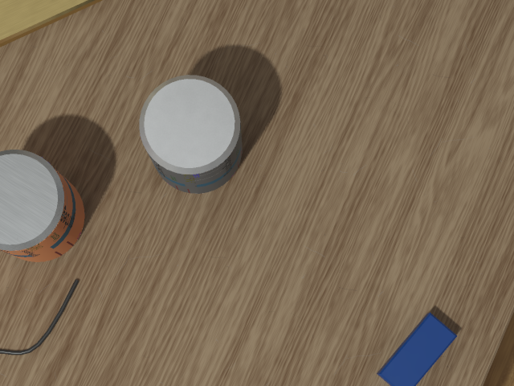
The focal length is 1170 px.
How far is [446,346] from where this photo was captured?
0.92 m

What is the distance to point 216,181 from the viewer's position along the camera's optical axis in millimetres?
915

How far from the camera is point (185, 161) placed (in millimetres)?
849

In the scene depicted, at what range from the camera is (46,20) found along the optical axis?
96.5 centimetres

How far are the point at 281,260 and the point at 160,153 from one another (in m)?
0.16

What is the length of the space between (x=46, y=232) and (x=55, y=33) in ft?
0.68

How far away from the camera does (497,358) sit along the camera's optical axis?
5.334ft

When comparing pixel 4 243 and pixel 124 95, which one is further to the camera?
pixel 124 95

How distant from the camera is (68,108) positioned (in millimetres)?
966

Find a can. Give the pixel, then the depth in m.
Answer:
(192, 133), 0.851 m

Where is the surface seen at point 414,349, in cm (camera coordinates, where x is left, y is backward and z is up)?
(-12.4, -92.0, -12.3)

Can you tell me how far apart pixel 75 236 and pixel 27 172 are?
10.1 centimetres

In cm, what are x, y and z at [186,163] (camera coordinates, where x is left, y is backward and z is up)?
(5.1, -84.8, 2.1)

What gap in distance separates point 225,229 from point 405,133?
16.7cm

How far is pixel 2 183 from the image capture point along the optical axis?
846 mm

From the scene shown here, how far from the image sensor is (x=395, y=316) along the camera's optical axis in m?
0.94

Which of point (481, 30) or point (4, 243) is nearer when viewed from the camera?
point (4, 243)
